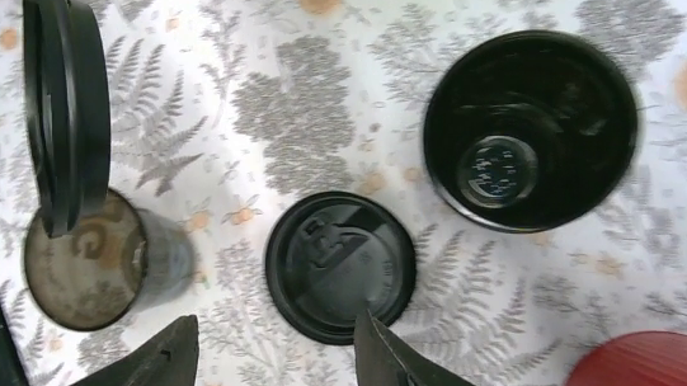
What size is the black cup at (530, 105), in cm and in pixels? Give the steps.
Real span ≈ 8.9 cm
Edges: (530, 31), (530, 231)
Span in the image = 231 - 31 = 200 px
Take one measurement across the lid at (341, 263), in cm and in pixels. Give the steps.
Real span ≈ 9.2 cm
Edges: (274, 298), (406, 231)
Span in the image = √((406 - 274)² + (298 - 231)²) = 148 px
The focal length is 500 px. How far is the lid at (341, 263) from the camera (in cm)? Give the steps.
Distance from the camera = focal length · real span / span in the image = 500 · 9.2 / 148 = 31.1 cm
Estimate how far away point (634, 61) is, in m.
0.298
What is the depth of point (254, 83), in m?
0.367
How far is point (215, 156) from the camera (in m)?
0.374
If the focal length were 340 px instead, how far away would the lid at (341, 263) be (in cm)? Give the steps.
Distance from the camera = focal length · real span / span in the image = 340 · 9.2 / 148 = 21.1 cm
